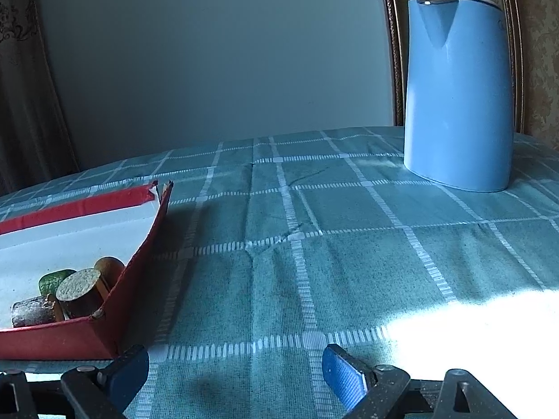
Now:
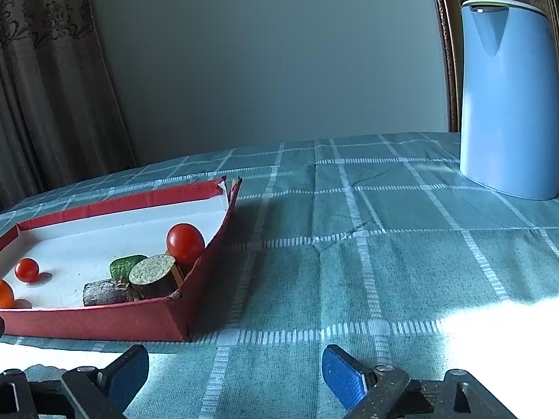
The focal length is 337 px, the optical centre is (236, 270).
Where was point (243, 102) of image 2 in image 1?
[185, 101]
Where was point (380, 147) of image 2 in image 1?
[321, 143]
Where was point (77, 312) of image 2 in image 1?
[7, 333]
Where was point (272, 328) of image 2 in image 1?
[201, 342]
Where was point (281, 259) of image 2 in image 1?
[211, 266]
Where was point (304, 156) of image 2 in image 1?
[242, 156]
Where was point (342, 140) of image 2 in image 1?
[282, 137]
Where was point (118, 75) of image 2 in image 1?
[60, 77]
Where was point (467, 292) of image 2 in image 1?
[410, 295]
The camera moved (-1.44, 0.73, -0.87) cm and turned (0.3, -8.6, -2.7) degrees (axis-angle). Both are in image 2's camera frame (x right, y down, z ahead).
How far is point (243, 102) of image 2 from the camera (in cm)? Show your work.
Match in image 1: (185, 101)
Lens distortion: too large to triangulate
Depth ≈ 103.6 cm
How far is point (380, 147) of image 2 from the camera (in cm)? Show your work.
Match in image 1: (321, 143)
Lens distortion: too large to triangulate
Depth ≈ 45.8 cm
